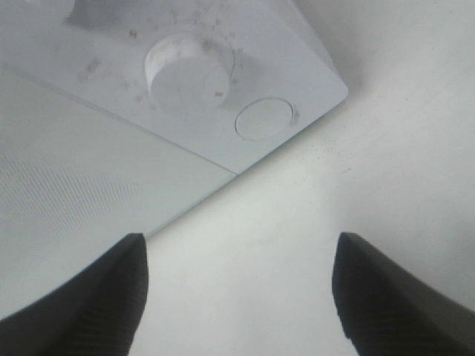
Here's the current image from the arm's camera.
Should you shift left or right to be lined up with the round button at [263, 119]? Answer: right
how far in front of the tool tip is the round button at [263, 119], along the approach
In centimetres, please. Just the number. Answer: 11.1
